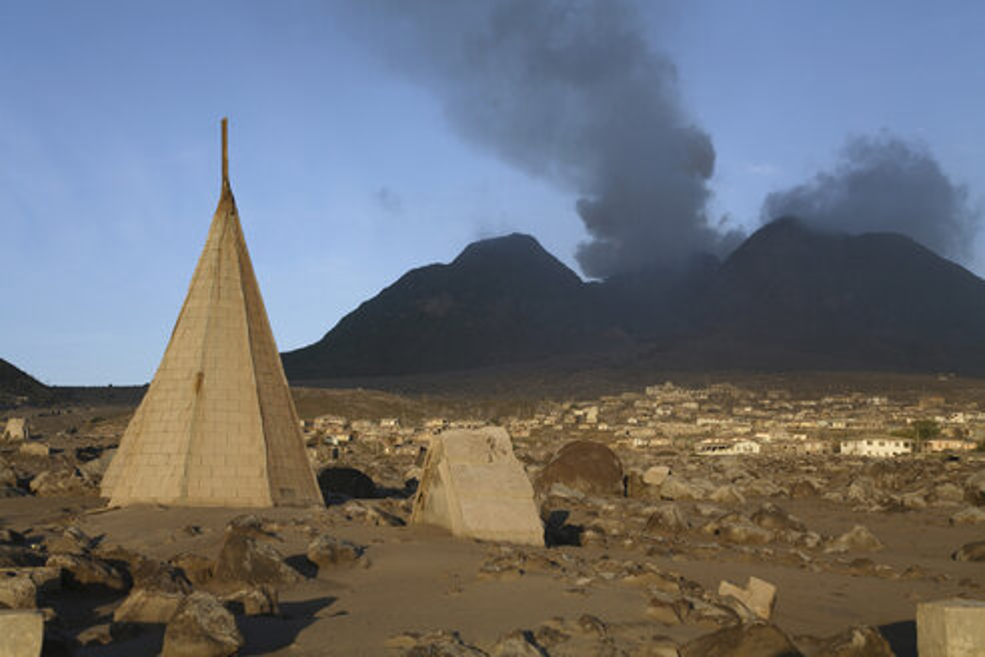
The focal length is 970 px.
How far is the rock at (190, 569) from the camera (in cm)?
846.1
